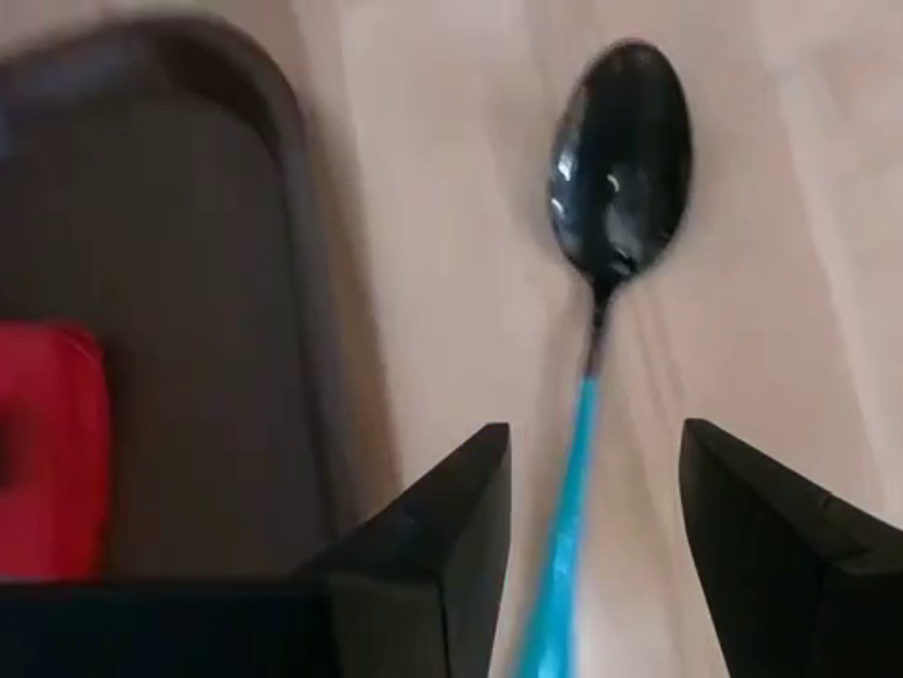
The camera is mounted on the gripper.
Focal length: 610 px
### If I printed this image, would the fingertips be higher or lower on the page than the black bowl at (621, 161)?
In the image, the fingertips appear lower than the black bowl at (621, 161).

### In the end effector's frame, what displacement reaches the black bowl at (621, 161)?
Should be 13 millimetres right, 44 millimetres up and 77 millimetres forward.

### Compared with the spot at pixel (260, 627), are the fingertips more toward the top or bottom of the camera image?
The fingertips are closer to the top edge than the spot at pixel (260, 627).

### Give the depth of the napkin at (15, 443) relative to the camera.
I'd say 190 millimetres.

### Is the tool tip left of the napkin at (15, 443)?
No.

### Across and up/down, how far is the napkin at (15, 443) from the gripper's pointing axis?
The alignment correction needed for the napkin at (15, 443) in gripper coordinates is 175 millimetres left and 41 millimetres down.

